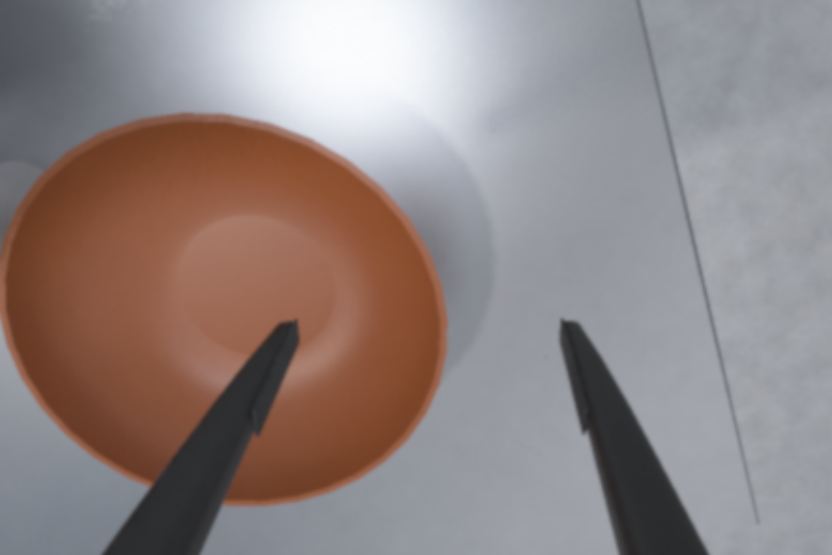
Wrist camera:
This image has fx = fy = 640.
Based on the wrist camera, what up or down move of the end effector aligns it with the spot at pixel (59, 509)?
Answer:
7 in down
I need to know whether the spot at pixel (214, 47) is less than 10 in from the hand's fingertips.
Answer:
yes
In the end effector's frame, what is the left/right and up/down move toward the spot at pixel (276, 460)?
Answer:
3 in left, 5 in down
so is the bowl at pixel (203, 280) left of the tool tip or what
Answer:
yes
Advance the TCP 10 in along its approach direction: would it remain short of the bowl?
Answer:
no
